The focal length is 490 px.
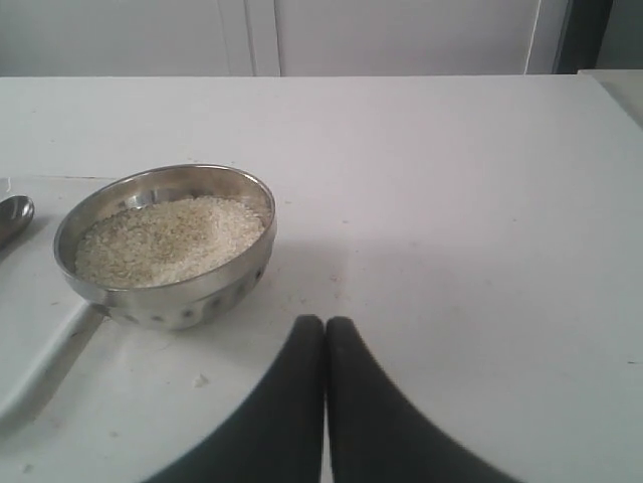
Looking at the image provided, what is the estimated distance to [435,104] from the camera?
0.657 metres

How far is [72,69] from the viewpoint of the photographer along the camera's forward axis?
1124 mm

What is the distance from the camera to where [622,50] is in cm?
95.7

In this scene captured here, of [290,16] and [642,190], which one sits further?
[290,16]

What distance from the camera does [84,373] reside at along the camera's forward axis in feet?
1.056

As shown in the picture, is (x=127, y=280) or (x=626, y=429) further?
(x=127, y=280)

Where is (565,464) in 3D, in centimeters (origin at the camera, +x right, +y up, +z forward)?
(13.0, -13.0, 26.5)

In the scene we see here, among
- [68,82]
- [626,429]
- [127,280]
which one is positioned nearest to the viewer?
[626,429]

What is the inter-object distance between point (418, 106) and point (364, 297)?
0.364 metres

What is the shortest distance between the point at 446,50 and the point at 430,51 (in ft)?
0.114

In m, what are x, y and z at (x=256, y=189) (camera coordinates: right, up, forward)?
(-0.049, 0.022, 0.382)

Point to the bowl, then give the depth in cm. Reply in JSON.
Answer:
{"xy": [172, 303], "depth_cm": 30.2}

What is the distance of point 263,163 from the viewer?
541mm

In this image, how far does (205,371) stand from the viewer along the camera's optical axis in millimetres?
320

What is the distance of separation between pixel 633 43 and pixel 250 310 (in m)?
0.929

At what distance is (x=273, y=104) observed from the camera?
0.677m

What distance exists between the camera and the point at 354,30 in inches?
42.48

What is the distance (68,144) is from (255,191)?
0.332 m
